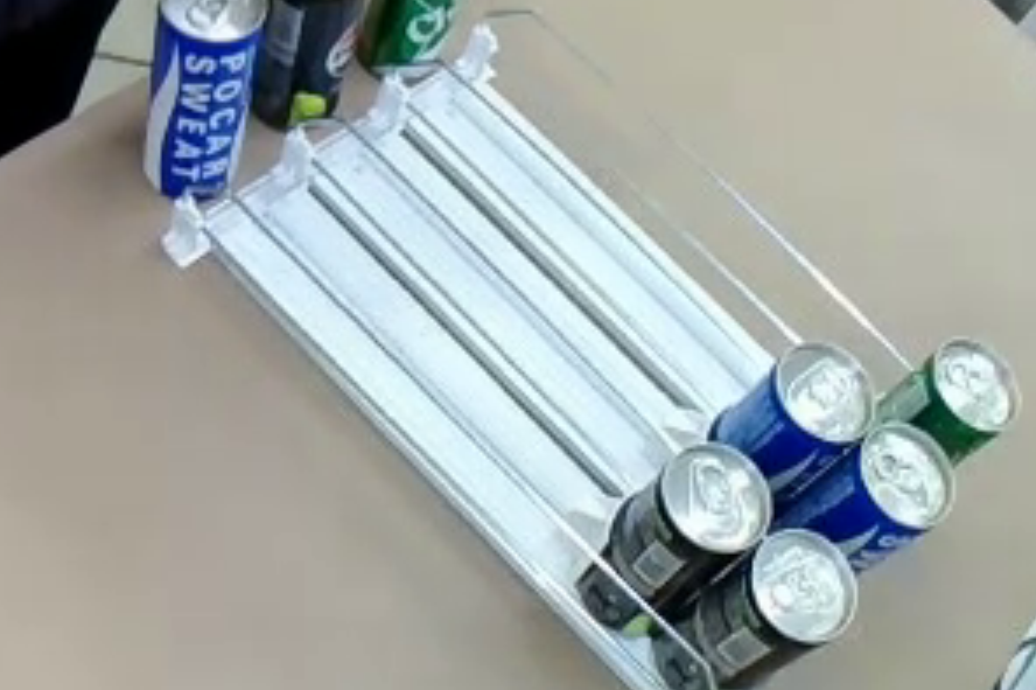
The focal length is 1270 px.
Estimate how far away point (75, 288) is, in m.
0.620
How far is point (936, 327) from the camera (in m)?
0.809
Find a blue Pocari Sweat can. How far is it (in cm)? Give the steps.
Pixel: (806, 415)
Endpoints: (753, 459), (860, 363)
Size in the image = √((860 − 753)² + (459 − 363)²) = 144 px
True size ≈ 6.7 cm
Distance from the camera = focal length × true size / size in the image = 1270 × 6.7 / 144 = 59.1 cm
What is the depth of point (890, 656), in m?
0.691
